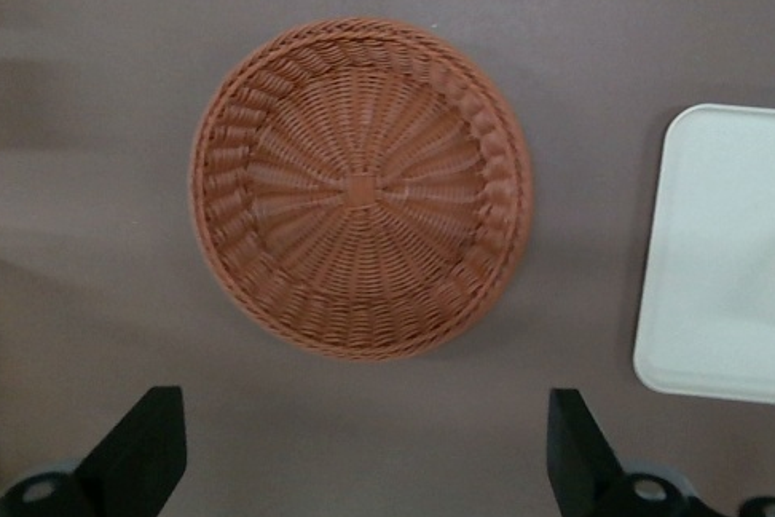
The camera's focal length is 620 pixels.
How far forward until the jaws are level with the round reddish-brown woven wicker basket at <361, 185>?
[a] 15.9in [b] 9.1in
[a]
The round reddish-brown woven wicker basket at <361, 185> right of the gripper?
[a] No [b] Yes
[a]
